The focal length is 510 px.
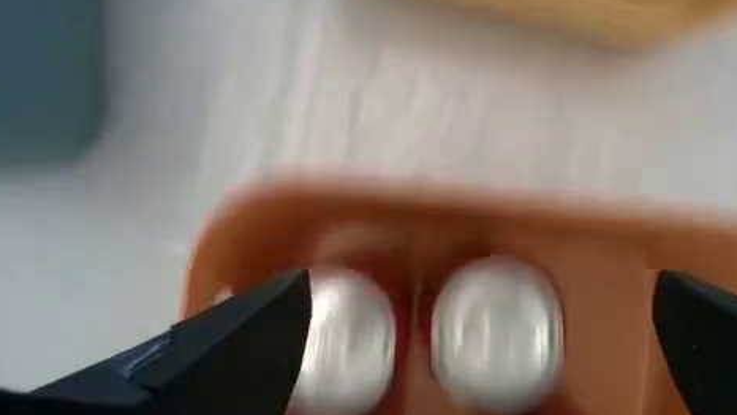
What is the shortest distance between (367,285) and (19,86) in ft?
0.687

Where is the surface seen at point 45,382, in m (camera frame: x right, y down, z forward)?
(-0.215, 0.117, 0.364)

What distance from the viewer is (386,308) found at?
0.223 m

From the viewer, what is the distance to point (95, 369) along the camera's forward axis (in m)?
0.069

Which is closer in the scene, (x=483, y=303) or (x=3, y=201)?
(x=483, y=303)

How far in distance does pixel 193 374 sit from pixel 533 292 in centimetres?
17.3

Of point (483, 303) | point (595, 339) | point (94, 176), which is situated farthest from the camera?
point (94, 176)

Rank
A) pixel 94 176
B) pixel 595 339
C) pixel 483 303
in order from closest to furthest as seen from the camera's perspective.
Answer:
pixel 483 303 < pixel 595 339 < pixel 94 176

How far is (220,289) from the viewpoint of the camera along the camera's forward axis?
0.804ft

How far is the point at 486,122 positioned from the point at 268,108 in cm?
14.6

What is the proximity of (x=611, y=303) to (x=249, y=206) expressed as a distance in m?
0.237

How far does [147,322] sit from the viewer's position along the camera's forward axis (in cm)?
35.7

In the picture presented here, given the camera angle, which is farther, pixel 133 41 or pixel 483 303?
pixel 133 41

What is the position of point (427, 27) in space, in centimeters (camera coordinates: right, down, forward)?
(4.0, -12.0, 33.9)

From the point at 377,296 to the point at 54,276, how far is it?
255mm

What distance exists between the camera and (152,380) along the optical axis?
64 millimetres

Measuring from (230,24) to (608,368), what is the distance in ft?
1.108

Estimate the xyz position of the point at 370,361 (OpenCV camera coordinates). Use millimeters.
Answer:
(2, 65, 216)

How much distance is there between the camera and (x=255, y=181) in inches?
13.75

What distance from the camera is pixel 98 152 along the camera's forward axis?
36.1 centimetres

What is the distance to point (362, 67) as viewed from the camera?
0.343 metres

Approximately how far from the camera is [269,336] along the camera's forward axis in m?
0.088

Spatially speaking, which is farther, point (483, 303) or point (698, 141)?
point (698, 141)
